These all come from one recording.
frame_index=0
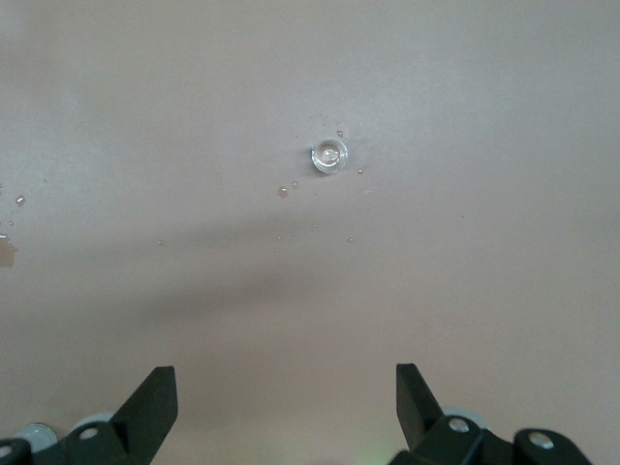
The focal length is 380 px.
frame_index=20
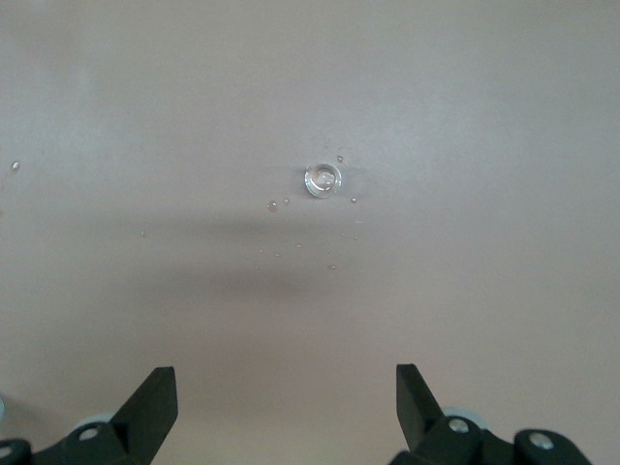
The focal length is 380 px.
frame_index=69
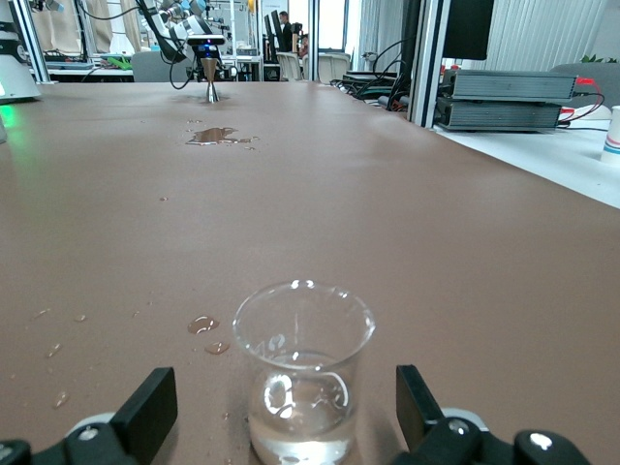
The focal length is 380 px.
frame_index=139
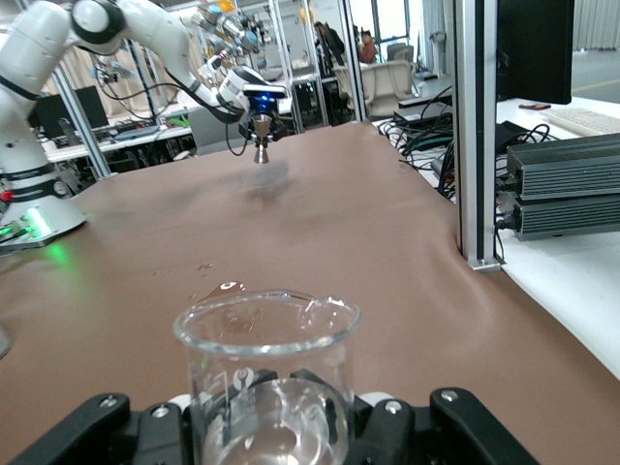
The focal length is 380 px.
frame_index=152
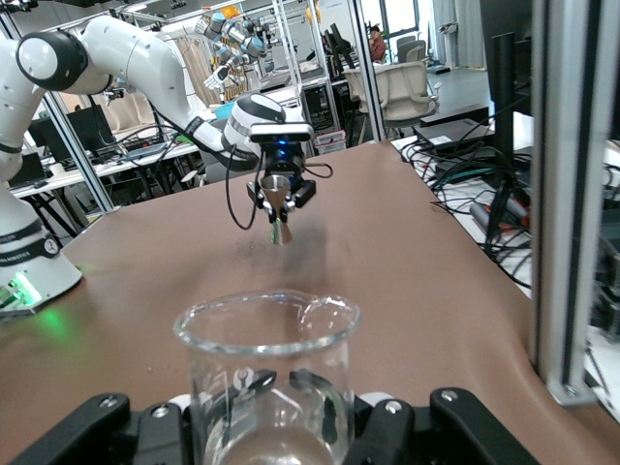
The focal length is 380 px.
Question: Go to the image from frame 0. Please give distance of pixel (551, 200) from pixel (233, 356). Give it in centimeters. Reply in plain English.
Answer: ~59.7 centimetres

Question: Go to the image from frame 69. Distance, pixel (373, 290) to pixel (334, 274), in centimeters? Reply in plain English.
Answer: It's about 3.2 centimetres.

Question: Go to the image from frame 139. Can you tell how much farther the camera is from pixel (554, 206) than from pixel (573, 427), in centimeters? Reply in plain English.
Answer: 25.1 centimetres behind.

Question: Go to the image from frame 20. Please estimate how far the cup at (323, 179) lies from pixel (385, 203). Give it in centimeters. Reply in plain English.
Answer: My estimate is 10.4 centimetres.

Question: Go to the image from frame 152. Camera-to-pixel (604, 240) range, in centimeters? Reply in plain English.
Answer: It's about 43.9 centimetres away.

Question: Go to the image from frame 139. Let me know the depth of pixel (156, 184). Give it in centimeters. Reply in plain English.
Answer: Maybe 136.9 centimetres.

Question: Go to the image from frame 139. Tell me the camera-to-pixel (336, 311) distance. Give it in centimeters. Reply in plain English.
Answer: That's 18.4 centimetres.

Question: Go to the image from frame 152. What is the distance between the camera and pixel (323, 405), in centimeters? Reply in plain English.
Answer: About 10.3 centimetres.

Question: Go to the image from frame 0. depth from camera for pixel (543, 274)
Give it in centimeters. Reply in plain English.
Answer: Its depth is about 63.4 centimetres.

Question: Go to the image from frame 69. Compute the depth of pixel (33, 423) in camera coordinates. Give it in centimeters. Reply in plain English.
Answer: Depth: 16.4 centimetres.

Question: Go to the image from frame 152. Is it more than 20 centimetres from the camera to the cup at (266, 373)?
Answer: no

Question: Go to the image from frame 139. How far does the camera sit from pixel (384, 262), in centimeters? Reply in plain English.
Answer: The depth is 60.4 centimetres.

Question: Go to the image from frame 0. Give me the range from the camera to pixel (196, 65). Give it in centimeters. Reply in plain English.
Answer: Roughly 56.5 centimetres.

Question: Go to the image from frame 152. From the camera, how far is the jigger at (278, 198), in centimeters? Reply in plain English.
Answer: It's roughly 60.5 centimetres from the lens.

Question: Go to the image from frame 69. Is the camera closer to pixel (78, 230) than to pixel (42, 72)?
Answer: yes

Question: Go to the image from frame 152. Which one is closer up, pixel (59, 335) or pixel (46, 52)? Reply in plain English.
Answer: Pixel (46, 52) is nearer.

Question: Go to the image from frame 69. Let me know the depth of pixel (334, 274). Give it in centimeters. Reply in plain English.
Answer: Depth: 27.4 centimetres.

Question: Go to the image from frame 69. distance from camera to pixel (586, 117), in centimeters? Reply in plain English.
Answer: Estimated at 98.1 centimetres.

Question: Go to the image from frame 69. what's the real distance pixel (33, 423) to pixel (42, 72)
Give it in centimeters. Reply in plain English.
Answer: The distance is about 187.3 centimetres.

